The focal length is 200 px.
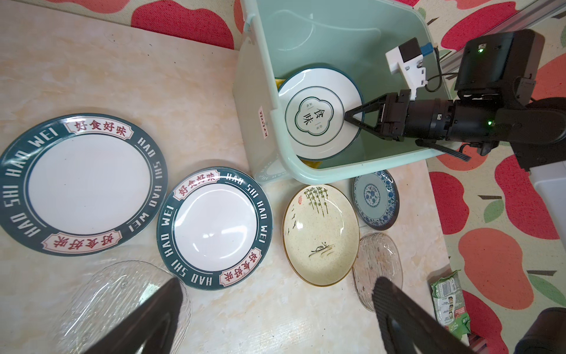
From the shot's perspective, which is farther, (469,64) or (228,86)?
(228,86)

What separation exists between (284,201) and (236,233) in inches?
4.35

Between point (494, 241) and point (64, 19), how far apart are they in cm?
101.4

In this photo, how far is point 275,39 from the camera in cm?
32.6

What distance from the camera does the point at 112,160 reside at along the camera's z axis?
11.55 inches

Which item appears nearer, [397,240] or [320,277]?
[320,277]

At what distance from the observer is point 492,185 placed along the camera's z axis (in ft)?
1.713

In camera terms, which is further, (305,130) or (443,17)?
(443,17)

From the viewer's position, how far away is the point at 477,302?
1.841 feet

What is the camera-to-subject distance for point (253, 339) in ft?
1.059

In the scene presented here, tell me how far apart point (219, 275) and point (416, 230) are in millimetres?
512

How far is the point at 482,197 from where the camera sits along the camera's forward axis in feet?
1.776

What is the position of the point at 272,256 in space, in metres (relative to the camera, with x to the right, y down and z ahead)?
(-0.011, 0.143, 0.364)

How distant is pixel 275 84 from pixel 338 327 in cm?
42.7

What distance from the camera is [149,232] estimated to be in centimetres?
29.7

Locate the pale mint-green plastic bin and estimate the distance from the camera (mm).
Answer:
(336, 36), 351 mm

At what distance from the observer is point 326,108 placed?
0.392 metres

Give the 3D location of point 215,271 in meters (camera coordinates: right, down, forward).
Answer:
(-0.101, 0.145, 0.313)
